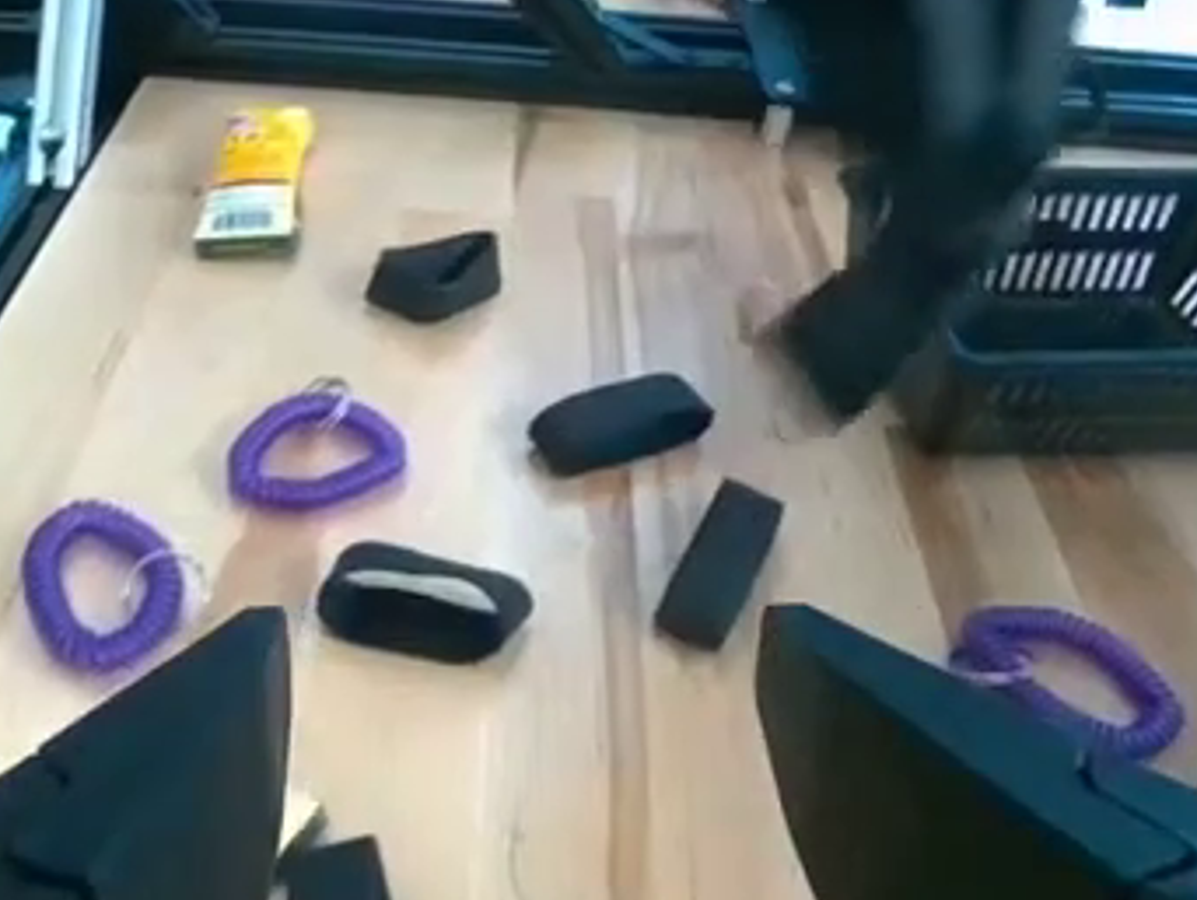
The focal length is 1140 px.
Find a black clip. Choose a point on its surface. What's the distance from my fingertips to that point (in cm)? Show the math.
Where the fingertips would meet: at (548, 643), depth: about 10.9 cm
Black clip: at (425, 607), depth: about 30.7 cm
Ahead = object depth - fingertip depth = 30.7 - 10.9 = 19.8 cm
Right of the fingertips: about -1.4 cm
Down from the fingertips: about 2.4 cm
Straight-line distance = sqrt(ahead^2 + right^2 + down^2) = sqrt(19.8^2 + (-1.4)^2 + 2.4^2) = 20.0 cm
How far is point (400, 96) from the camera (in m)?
0.553
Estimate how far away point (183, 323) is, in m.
0.412
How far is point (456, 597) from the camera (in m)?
0.305
